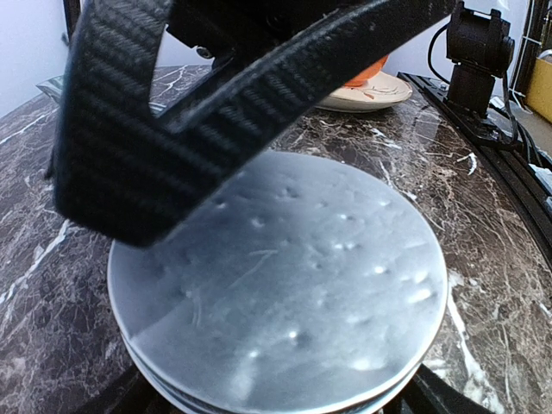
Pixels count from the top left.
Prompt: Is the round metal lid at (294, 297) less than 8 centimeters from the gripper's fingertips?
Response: yes

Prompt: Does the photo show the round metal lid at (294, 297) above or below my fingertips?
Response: above

